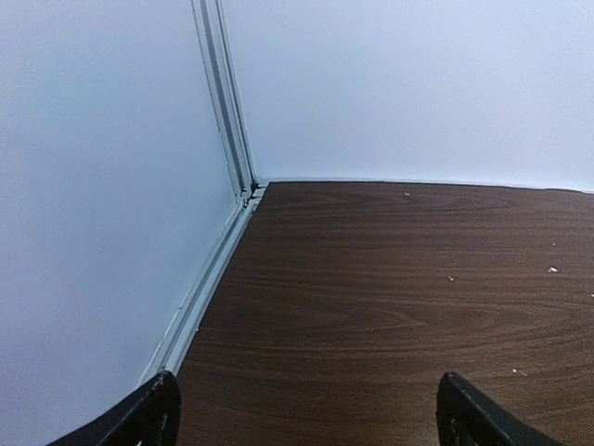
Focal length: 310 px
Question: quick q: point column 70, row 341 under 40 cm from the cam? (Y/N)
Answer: Y.

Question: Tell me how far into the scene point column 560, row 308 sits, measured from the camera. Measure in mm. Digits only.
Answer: 226

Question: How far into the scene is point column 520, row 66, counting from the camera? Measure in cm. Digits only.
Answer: 31.8

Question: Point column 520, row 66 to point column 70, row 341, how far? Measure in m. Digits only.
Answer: 0.581

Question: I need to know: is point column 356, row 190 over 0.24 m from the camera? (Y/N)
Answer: Y.

